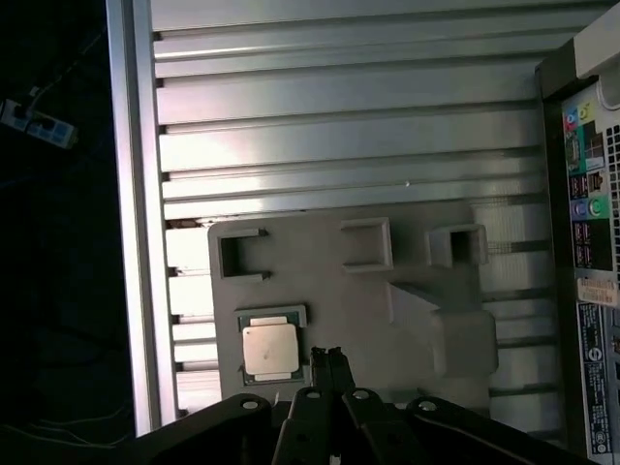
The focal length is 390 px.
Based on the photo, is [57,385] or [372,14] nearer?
[372,14]

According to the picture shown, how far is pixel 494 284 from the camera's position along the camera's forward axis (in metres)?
0.32

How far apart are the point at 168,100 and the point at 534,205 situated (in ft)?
1.05

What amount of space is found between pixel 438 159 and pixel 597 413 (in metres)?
0.24

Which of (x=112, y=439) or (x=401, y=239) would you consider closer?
(x=401, y=239)

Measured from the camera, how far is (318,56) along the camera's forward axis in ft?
1.05

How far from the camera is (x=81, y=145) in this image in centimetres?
115.1

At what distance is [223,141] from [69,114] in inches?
43.43

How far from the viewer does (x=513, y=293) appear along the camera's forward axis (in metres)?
0.32

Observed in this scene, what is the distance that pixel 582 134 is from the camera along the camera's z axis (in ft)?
0.92

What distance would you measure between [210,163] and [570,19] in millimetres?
322

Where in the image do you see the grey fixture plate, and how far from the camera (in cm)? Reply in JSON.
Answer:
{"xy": [385, 320], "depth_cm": 31.2}

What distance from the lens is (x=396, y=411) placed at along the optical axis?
0.11 metres

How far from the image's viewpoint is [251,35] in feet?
1.05

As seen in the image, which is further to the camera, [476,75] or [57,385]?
[57,385]

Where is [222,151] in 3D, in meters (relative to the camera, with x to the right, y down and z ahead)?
(-0.072, -0.074, 0.320)

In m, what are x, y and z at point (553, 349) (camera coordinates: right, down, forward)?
(0.204, 0.091, 0.315)

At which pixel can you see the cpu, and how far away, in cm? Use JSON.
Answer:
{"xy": [269, 349], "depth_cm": 29.8}

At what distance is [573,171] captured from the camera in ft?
0.96
